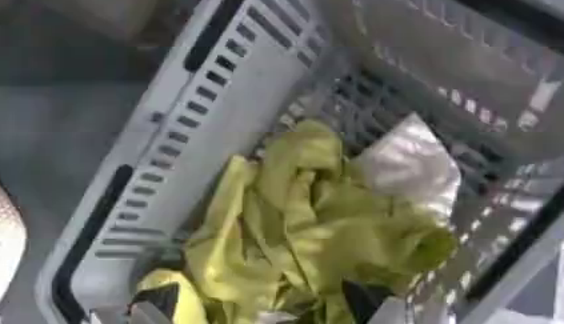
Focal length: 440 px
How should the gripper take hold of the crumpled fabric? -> Pinch a raised fold firmly and lift it slowly so it doesn't snag.
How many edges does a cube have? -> Twelve edges
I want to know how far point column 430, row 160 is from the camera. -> approximately 34.6 centimetres
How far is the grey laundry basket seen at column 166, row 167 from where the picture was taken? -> approximately 32.9 centimetres
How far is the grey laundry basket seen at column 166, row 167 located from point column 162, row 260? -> approximately 10.8 centimetres
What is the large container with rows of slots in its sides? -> A plastic basket
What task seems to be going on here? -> Moving cloth in or out of a basket
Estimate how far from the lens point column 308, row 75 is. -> approximately 38.9 centimetres
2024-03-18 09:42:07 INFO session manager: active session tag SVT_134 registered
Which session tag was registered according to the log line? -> The registered session tag was SVT_134.
